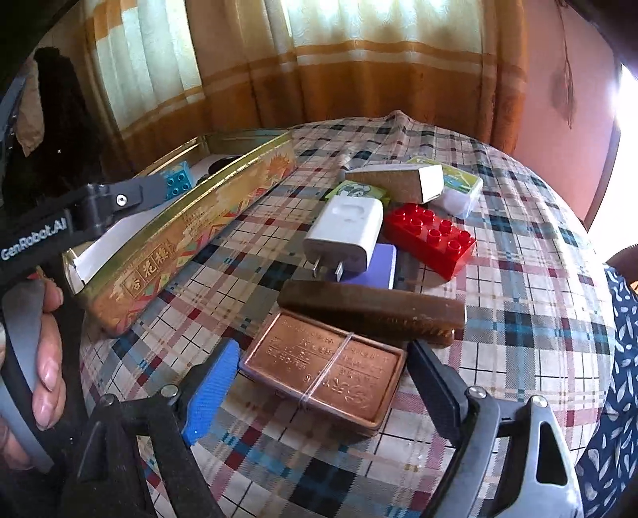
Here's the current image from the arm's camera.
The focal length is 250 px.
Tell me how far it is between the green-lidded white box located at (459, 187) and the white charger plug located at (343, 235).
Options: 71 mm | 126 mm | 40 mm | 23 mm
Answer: 126 mm
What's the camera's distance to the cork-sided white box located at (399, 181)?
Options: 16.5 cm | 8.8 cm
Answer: 16.5 cm
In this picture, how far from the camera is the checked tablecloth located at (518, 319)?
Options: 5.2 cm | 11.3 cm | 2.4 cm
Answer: 11.3 cm
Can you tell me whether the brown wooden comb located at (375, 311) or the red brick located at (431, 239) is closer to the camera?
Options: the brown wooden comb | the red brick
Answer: the brown wooden comb
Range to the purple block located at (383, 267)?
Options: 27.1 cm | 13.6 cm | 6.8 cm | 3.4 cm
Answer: 13.6 cm
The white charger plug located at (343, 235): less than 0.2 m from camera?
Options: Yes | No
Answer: Yes
